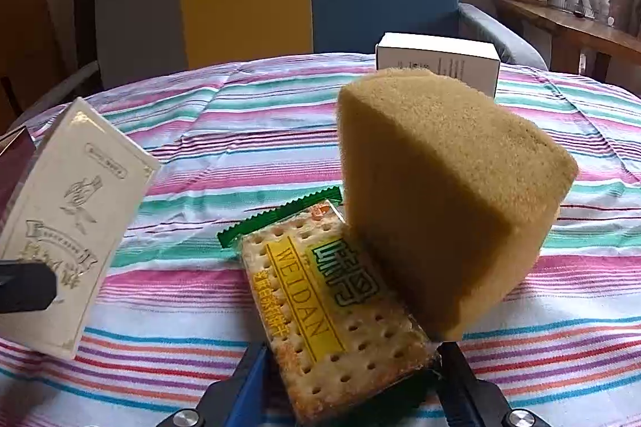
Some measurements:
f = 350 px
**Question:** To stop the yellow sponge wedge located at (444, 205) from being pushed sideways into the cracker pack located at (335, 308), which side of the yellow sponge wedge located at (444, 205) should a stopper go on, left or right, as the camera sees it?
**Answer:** left

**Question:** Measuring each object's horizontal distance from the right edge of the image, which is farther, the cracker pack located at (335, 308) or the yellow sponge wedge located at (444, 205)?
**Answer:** the cracker pack

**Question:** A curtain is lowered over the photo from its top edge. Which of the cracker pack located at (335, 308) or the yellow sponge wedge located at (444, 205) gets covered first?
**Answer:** the yellow sponge wedge

